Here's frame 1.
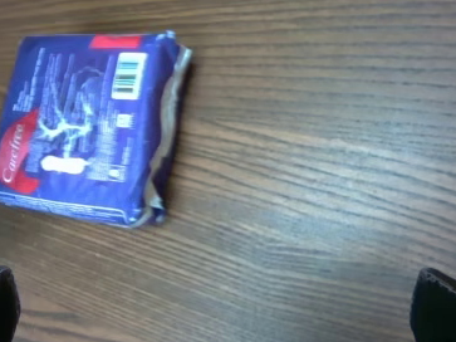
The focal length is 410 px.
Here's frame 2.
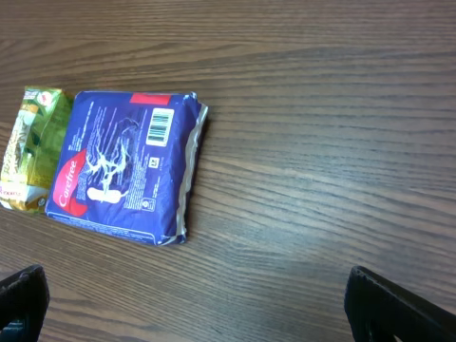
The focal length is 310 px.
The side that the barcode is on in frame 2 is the left.
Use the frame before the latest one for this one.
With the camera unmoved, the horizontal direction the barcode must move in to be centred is right.
